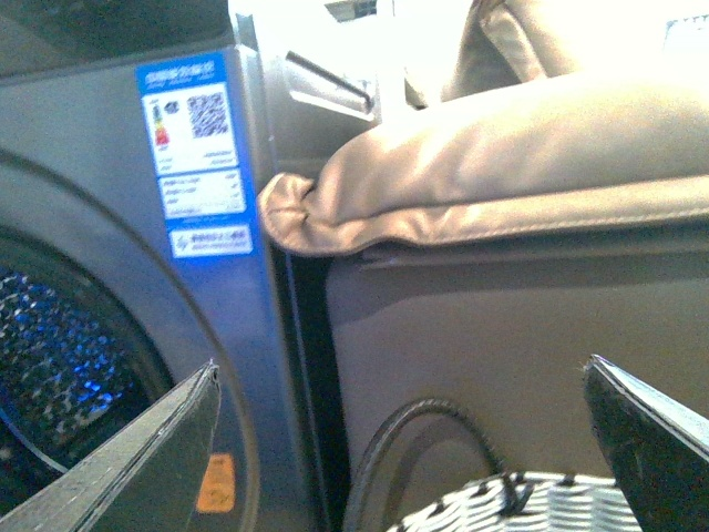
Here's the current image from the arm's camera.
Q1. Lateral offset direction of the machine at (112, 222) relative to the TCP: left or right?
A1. left

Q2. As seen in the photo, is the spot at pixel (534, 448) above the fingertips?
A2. no

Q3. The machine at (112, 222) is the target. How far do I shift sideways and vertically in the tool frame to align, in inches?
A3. left: 7.5 inches / down: 2.5 inches

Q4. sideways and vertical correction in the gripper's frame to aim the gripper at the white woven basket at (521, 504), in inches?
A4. right: 4.5 inches / down: 9.4 inches

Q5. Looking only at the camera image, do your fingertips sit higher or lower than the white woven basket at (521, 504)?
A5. higher

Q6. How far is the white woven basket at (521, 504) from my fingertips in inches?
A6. 11.4 inches

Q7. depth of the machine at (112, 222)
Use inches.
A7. 12.9 inches

